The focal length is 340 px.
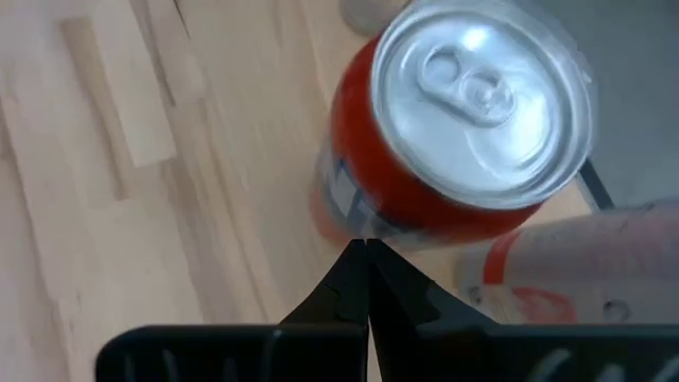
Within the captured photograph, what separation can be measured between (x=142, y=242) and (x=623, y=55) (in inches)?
79.86

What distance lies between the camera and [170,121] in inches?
13.41

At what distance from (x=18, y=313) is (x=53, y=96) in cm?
20.0

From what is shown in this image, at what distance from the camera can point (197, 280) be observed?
12.23 inches

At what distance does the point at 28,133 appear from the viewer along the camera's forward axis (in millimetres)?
319

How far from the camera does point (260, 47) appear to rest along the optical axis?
0.692 ft

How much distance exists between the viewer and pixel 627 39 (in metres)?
1.56

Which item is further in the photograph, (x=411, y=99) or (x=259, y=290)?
(x=259, y=290)

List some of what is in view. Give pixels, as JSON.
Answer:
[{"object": "red can", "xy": [425, 202]}]

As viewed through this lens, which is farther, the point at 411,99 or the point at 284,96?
the point at 284,96

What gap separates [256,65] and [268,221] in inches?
3.76

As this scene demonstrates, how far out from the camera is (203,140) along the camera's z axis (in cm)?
34.1

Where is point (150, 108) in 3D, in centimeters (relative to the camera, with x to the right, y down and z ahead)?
(-18.5, -8.4, 34.1)

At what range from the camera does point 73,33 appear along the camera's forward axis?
1.139ft

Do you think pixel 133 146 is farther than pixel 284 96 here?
Yes

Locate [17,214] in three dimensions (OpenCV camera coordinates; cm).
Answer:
(-28.2, 1.9, 30.2)

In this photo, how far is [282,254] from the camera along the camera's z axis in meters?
0.18

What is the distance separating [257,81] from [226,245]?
0.567 ft
